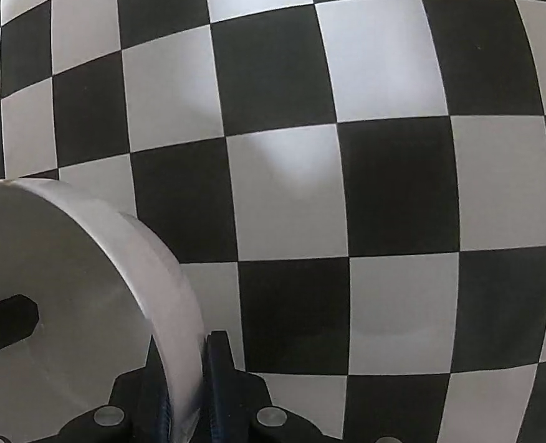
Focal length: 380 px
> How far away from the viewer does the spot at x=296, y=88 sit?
131 mm
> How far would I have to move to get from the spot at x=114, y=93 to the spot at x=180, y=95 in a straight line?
31 mm
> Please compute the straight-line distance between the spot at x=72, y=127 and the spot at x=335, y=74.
113 mm
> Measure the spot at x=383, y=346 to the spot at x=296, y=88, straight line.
98 mm
